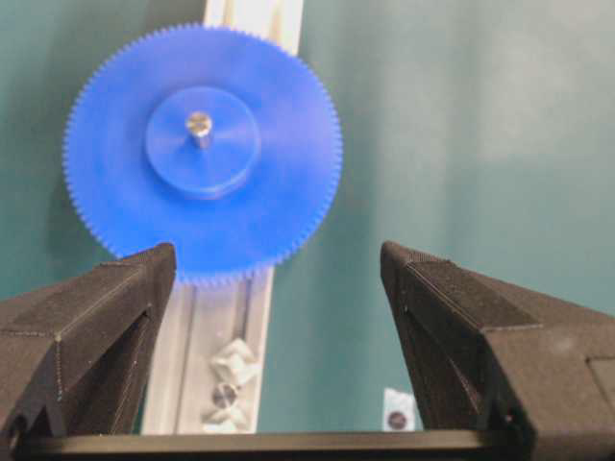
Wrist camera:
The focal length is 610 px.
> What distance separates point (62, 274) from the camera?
It's roughly 0.371 m from the lens.
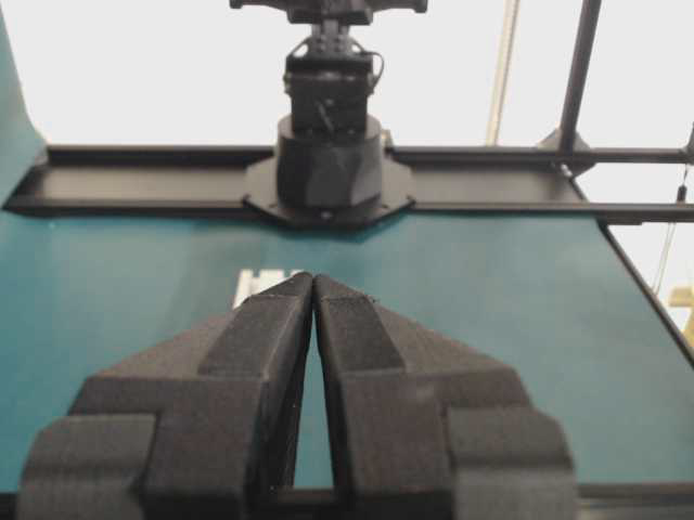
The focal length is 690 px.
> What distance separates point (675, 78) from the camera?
It's roughly 1.305 m from the lens.
